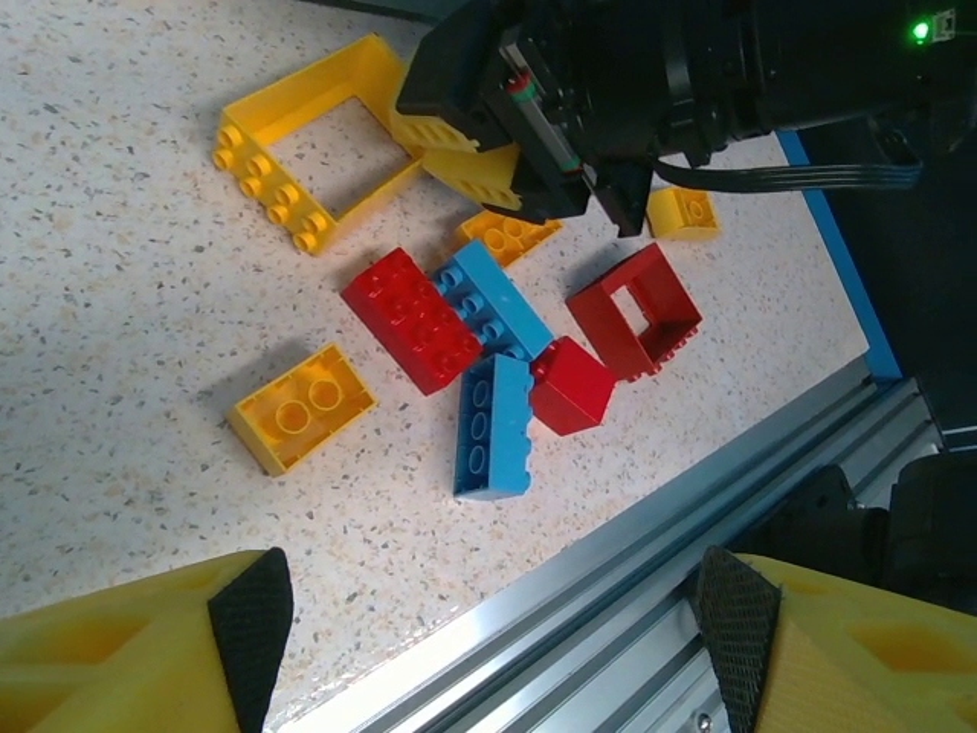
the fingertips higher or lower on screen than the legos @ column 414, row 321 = lower
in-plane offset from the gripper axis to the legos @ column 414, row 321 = 39 millimeters left / 33 millimeters down
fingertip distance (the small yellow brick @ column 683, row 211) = 371 millimeters
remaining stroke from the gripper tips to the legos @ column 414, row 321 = 184 millimeters
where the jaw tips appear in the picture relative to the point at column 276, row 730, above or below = above
